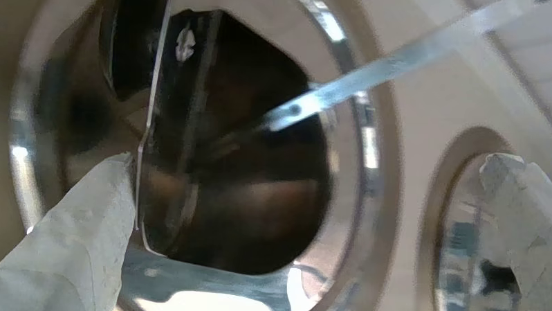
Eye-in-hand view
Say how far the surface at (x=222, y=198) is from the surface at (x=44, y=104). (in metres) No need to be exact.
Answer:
0.10 metres
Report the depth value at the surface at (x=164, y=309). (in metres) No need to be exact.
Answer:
0.20 metres
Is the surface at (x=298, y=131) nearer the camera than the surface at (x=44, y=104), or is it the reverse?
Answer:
the surface at (x=44, y=104)
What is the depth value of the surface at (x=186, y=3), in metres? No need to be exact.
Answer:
0.22 metres
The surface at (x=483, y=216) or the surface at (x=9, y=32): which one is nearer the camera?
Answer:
the surface at (x=9, y=32)
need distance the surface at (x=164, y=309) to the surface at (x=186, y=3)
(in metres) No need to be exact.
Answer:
0.15 metres
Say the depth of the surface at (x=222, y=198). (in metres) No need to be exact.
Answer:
0.24 metres
